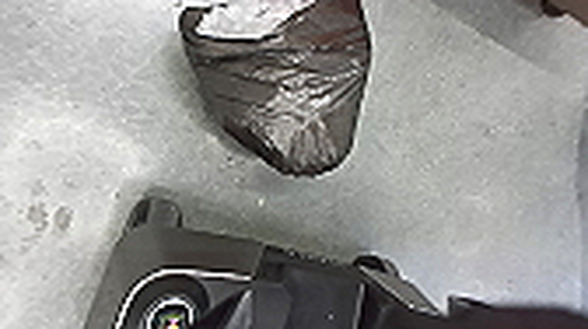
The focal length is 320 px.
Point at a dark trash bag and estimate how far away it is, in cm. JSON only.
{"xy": [281, 82], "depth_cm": 47.1}
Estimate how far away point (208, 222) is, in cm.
68.6
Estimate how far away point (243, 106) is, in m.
0.483
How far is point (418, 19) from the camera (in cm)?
85.2
